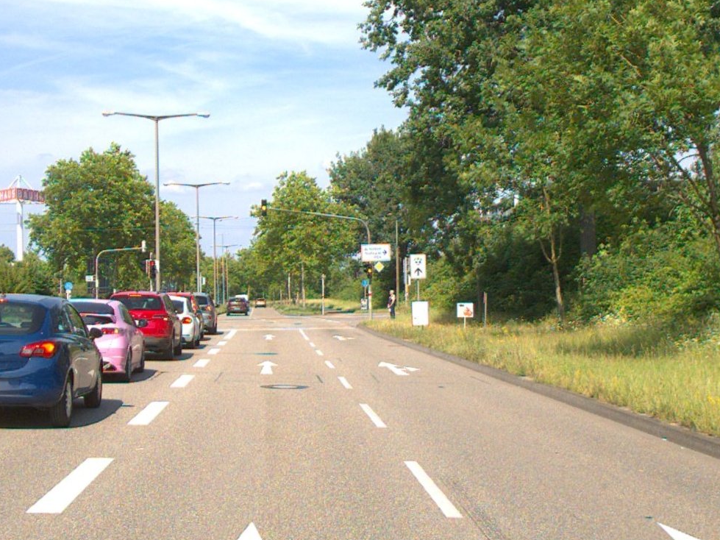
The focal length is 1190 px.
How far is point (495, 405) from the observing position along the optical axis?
17.1m

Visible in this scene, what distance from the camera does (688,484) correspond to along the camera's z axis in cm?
1002

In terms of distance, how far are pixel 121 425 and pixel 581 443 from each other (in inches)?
207

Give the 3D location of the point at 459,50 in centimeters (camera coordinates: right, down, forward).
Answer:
(384, -813, 4664)

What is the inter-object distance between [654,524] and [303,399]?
33.5 ft

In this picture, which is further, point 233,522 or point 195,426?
point 195,426

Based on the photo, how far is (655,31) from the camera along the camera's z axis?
2106 cm

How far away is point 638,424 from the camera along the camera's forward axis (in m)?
14.6

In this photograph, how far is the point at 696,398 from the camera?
44.6 feet

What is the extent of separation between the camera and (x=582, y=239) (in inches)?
1846

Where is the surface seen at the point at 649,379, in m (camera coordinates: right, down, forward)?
(3.79, 1.37, 15.77)

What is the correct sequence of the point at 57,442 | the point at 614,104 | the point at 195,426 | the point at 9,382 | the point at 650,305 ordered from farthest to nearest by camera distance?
the point at 650,305
the point at 614,104
the point at 195,426
the point at 9,382
the point at 57,442

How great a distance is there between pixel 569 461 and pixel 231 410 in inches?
233

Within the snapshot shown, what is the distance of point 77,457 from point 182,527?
3610mm

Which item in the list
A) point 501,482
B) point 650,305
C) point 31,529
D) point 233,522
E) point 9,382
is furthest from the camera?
point 650,305

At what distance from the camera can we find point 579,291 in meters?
45.6

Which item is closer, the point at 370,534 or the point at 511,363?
the point at 370,534

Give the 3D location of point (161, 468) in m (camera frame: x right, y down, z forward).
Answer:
(-1.77, 1.69, 10.50)

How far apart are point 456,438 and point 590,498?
394 centimetres

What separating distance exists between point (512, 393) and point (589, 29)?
645 centimetres

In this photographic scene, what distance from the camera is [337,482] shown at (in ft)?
32.6

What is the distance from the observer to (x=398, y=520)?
823cm

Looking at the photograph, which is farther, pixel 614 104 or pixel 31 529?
pixel 614 104
